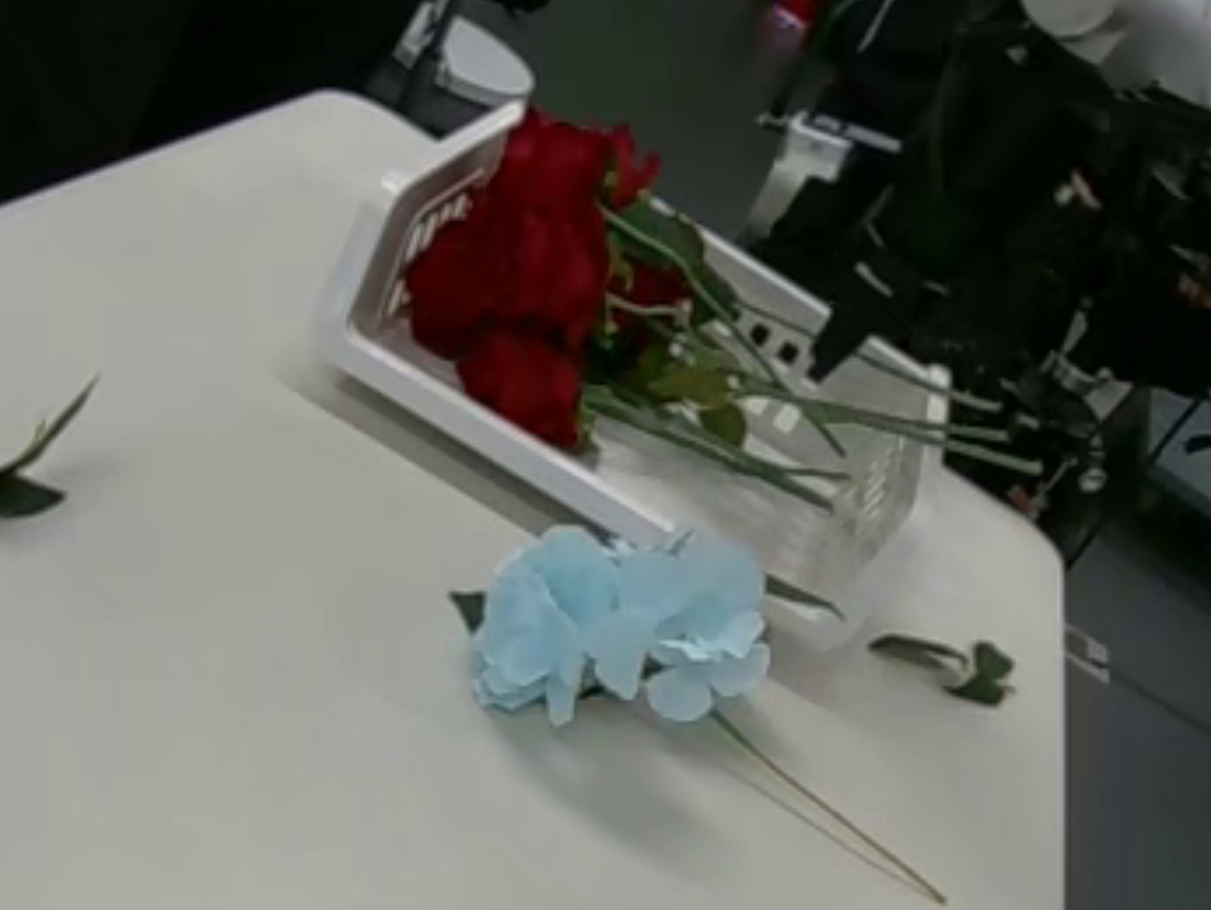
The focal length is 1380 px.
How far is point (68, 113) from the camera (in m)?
1.27
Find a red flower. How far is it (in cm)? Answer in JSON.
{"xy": [530, 383], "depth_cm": 80.3}
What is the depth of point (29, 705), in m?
0.54
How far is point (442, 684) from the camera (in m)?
0.67
